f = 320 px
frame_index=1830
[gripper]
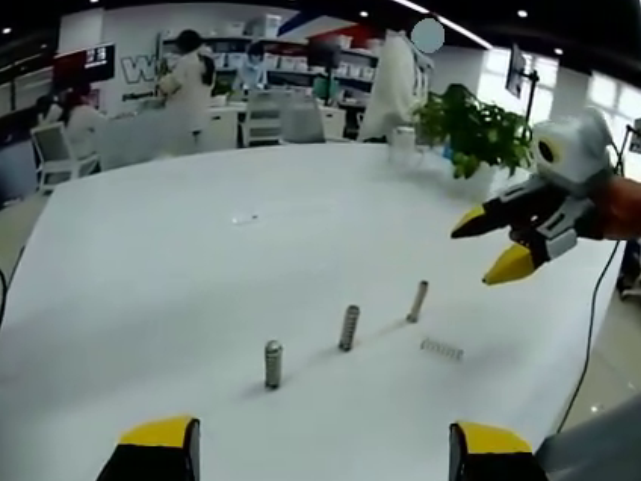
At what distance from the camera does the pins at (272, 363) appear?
26.3 cm
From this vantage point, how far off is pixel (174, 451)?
7.1 cm
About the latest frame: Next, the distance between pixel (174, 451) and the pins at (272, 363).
19.8 cm
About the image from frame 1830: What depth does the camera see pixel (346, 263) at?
49.9 cm
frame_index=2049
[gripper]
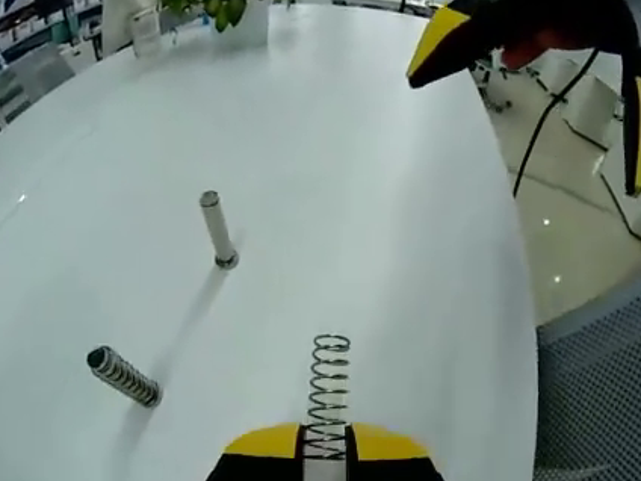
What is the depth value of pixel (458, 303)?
19.9 cm
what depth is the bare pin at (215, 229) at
19.1 cm
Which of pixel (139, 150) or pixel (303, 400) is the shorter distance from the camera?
pixel (303, 400)
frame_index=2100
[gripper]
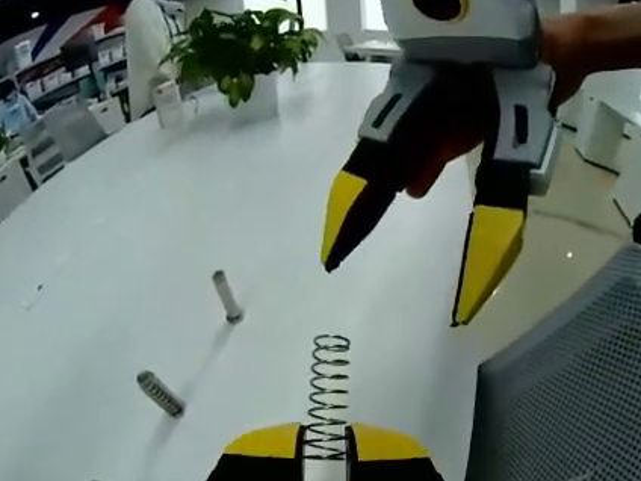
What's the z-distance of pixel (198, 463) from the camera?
18.4 cm
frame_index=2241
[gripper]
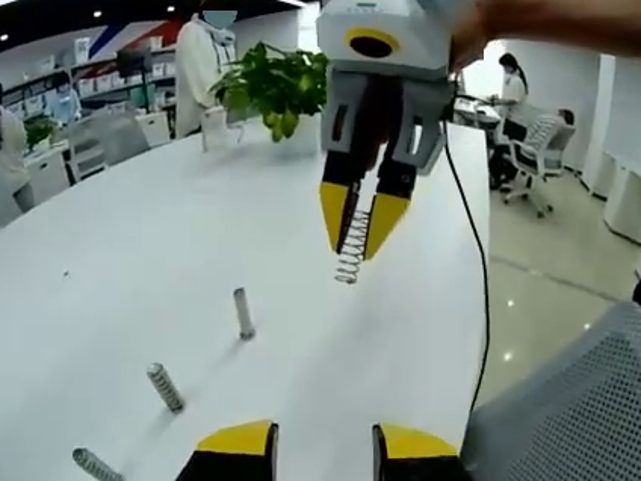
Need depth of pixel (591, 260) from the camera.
195.8 cm
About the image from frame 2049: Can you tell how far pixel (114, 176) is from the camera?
29.6 cm
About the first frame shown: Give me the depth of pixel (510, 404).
27.2 cm
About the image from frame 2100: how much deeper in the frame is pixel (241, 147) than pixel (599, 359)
51.8 cm
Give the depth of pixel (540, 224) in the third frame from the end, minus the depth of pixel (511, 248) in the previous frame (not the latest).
142.1 cm
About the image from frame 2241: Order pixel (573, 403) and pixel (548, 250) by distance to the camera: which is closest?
pixel (573, 403)
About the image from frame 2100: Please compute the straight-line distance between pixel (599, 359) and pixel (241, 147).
67.6 cm
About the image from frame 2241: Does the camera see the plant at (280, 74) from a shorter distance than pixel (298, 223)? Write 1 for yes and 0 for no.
0
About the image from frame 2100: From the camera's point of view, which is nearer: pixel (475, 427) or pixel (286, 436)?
pixel (286, 436)
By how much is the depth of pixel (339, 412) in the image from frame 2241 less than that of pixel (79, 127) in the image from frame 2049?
17.3 cm
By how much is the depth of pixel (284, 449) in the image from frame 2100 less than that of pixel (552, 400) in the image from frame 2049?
7.5 cm
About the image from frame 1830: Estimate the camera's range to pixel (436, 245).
58.8 cm
